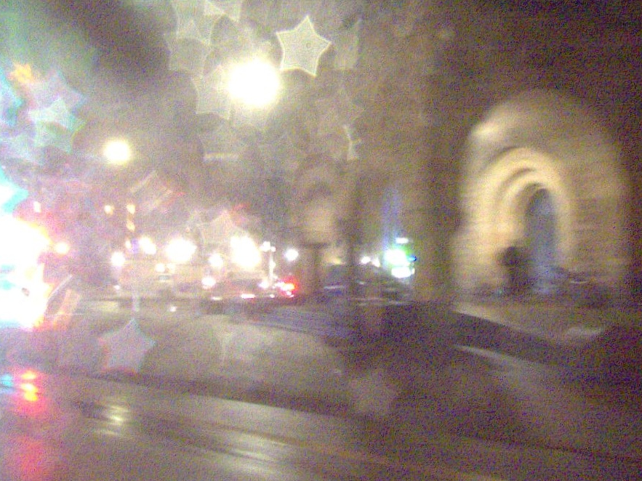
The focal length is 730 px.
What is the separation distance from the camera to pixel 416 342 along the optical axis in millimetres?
13045

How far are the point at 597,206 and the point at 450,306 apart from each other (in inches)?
232

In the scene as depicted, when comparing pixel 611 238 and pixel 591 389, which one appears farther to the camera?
pixel 611 238

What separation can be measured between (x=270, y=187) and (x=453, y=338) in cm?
5884

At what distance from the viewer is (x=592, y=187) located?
708 inches

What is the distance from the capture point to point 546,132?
61.0 feet

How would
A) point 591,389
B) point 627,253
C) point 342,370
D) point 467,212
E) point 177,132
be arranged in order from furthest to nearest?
point 177,132, point 627,253, point 467,212, point 342,370, point 591,389

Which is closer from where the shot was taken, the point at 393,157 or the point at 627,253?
the point at 393,157

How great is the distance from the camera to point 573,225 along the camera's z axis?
733 inches

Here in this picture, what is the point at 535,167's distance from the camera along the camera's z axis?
66.4ft

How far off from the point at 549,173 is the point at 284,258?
53.5m

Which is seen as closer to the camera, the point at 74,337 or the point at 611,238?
the point at 74,337

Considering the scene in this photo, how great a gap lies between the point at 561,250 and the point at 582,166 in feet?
9.21

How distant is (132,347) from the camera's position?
1342cm

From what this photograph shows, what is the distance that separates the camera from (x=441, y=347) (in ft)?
41.0

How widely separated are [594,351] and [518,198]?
12.6 m

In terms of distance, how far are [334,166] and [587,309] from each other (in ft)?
22.1

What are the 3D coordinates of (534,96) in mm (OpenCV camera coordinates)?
(4854, -3187, 17036)

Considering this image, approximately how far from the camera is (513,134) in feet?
64.1

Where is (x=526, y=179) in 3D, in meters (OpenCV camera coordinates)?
(5.66, -1.63, 20.54)

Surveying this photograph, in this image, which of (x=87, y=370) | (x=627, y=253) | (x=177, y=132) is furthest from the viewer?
(x=177, y=132)

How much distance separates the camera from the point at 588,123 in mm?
17197

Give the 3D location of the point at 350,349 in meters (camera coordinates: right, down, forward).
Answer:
(0.50, 1.82, 12.53)
